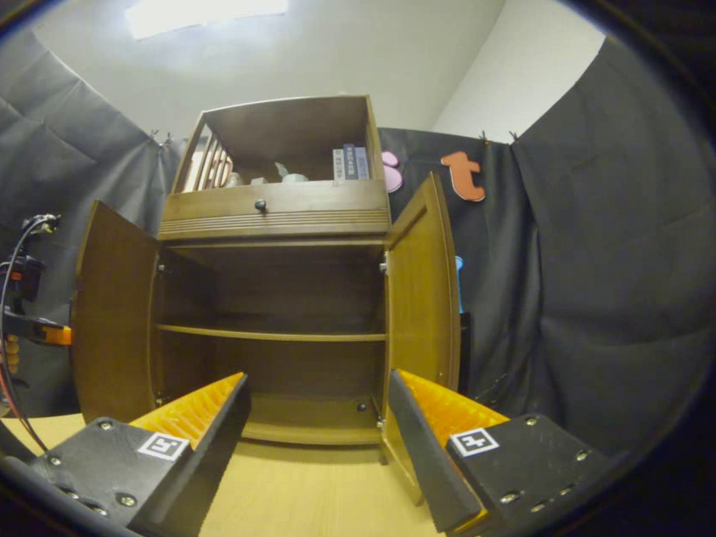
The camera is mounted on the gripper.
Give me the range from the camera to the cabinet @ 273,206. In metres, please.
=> 0.54 metres
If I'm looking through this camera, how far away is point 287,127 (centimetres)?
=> 83 centimetres
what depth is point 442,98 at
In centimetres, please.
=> 183 centimetres
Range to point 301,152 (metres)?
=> 0.97 metres
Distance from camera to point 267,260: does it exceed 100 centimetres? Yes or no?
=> no
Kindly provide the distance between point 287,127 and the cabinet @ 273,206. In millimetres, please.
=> 517 millimetres
